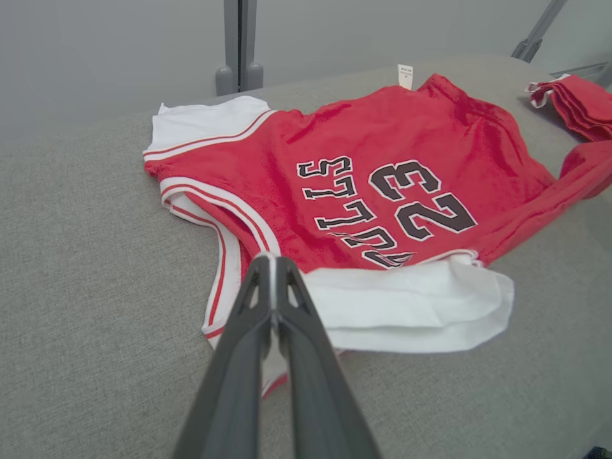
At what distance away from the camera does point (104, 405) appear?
0.18 metres

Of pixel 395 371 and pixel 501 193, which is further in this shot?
pixel 501 193

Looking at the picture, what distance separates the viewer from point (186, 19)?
572 millimetres

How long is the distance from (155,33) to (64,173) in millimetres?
413

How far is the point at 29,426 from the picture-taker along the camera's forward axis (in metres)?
0.17

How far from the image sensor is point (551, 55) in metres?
1.28

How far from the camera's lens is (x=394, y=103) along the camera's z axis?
400 mm

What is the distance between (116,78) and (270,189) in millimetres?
505

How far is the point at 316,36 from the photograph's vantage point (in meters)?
0.73

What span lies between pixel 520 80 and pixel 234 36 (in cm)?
53.7

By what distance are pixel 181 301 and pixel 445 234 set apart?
0.771ft

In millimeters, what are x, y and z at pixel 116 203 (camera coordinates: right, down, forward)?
(-170, -24, 270)

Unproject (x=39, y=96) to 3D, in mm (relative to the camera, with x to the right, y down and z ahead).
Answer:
(-484, -244, 530)

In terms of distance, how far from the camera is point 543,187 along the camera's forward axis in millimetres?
357

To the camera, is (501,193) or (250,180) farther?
(501,193)

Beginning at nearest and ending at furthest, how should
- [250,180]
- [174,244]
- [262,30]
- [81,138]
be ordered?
[174,244] < [250,180] < [81,138] < [262,30]

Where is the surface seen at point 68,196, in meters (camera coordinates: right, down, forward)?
(-0.216, -0.031, 0.268)

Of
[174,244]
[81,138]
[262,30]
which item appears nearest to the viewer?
[174,244]

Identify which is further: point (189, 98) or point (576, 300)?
point (189, 98)

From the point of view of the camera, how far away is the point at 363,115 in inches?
15.25

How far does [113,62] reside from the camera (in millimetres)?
557

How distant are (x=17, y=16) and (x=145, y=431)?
2.058ft

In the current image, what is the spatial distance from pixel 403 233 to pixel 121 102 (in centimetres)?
62.6
